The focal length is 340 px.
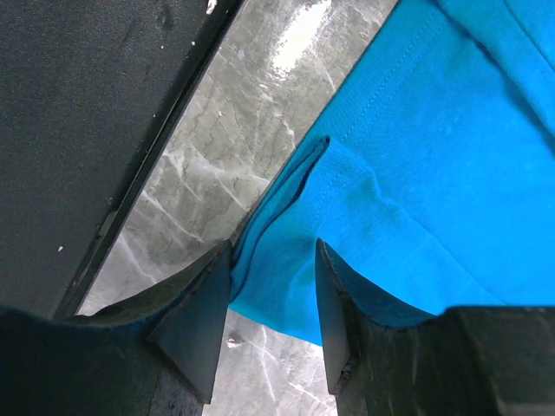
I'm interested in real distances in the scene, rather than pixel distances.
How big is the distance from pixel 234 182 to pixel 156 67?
5.1 cm

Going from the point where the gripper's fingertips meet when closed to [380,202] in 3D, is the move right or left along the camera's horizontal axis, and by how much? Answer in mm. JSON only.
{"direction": "right", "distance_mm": 49}

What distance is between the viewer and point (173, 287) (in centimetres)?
9.2

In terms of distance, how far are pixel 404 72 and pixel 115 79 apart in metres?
0.110

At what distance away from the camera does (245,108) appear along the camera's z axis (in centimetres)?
13.0

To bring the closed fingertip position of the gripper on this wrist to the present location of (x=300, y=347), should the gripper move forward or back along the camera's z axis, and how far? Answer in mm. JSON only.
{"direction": "forward", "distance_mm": 38}

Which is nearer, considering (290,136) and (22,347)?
(22,347)

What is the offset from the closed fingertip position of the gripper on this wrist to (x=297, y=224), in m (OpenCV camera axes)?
(0.011, -0.011, 0.000)

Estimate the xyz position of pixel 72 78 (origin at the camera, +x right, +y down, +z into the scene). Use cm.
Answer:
(-6.9, -4.1, 11.0)

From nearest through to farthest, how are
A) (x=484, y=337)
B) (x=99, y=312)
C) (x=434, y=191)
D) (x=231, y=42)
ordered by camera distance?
(x=484, y=337) → (x=99, y=312) → (x=231, y=42) → (x=434, y=191)

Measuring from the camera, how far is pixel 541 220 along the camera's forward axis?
198 millimetres

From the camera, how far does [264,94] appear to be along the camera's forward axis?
13.0cm

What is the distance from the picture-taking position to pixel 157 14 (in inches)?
4.32

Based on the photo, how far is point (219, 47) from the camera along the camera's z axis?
120 mm

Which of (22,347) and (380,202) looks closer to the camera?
(22,347)

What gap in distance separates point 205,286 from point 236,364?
99 mm

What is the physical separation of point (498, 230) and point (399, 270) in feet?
0.212

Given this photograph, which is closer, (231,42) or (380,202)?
(231,42)

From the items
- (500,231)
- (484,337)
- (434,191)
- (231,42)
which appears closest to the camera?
(484,337)

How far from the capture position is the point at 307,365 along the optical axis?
0.194 m

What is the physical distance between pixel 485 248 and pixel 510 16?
0.118 m

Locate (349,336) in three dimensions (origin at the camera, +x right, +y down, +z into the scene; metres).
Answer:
(0.013, 0.026, 0.069)

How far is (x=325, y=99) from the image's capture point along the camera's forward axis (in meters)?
0.137

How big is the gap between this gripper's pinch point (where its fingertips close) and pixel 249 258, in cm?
1.1

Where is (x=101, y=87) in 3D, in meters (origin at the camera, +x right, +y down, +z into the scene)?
(-0.061, -0.040, 0.113)

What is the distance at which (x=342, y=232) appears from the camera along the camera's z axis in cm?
15.8

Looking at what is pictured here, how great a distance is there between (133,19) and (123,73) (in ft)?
0.056
